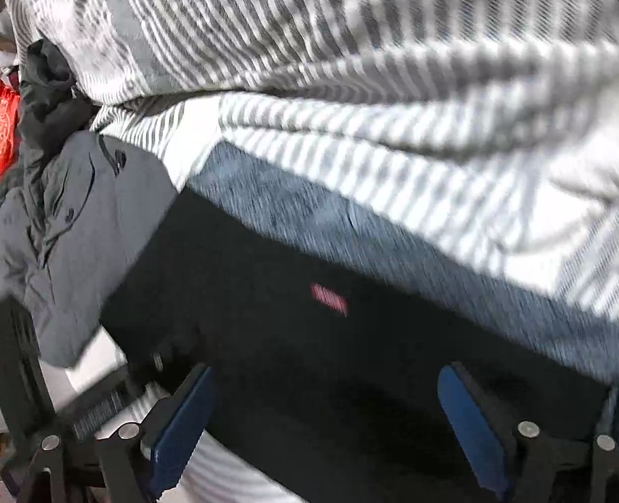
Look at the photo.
How far away does point [221, 32] sit from the point where this was shot? Give it in cm. No need to be exact.

approx. 18 centimeters

What depth would a depth sensor at the camera report for point [304, 490]? Give it in cm. No need to be exact.

approx. 16 centimeters

camera to point [123, 340] distance pls
Give it in cm. No need to be exact.

approx. 21 centimeters

How far does the camera sit from point [158, 302]? Give it in cm. No need to be exact.

approx. 21 centimeters

What's the z-distance of point [387, 327] from the camera? Give it in cm. No need to be exact.

approx. 17 centimeters

